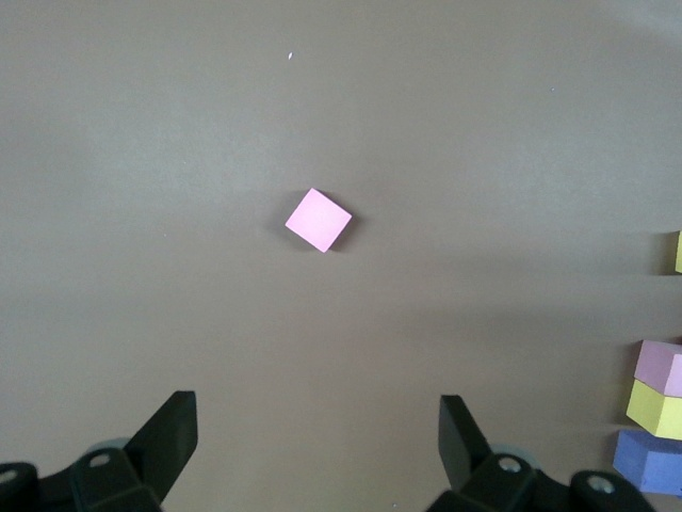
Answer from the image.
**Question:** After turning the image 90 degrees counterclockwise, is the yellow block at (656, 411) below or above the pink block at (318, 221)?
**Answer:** Above.

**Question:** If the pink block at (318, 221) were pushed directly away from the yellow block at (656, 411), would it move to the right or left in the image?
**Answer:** Left.

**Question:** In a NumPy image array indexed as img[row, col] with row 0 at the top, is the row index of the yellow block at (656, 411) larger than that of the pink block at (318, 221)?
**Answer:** Yes.

